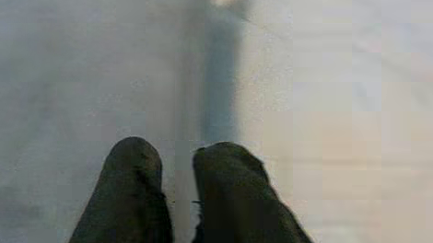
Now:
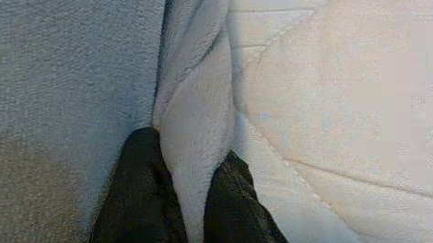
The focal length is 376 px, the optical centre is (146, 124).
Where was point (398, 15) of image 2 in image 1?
out of view
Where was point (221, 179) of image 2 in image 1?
on the gripper
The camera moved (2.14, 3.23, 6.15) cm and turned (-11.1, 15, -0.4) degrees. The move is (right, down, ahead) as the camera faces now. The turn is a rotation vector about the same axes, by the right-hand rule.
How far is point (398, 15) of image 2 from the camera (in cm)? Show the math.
Match in image 1: out of view, so can't triangulate
Estimated depth: about 12.6 cm
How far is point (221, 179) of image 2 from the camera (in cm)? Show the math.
Match in image 1: it moves with the camera, so can't triangulate
Estimated depth: about 7.0 cm
